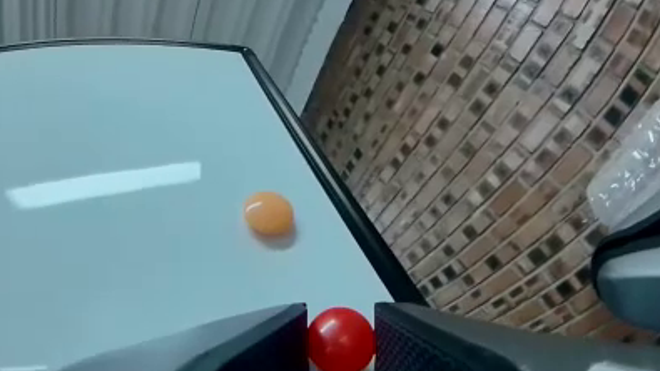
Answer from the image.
The orange magnet located at (271, 214) and the red magnet located at (341, 348) sit about 8.0 centimeters from each other.
In reality, the orange magnet located at (271, 214) is 2.8 centimeters wide.
